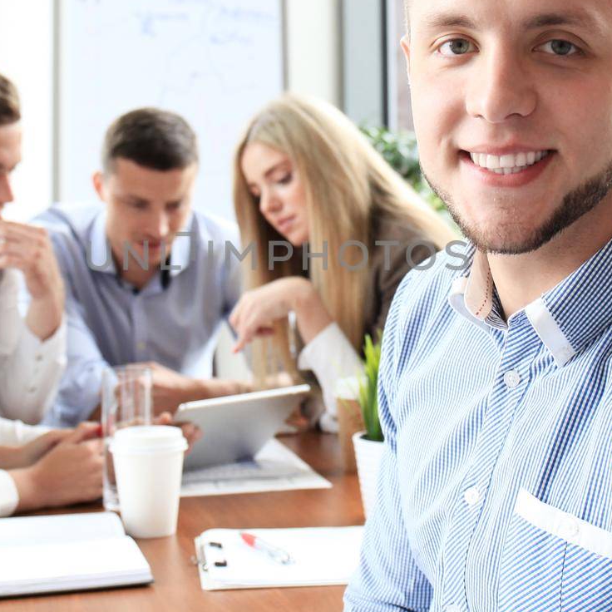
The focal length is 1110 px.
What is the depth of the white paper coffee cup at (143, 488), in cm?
154.2
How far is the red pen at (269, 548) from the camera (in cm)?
142.3
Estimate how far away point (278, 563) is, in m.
1.40
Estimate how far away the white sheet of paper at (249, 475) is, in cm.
186.4
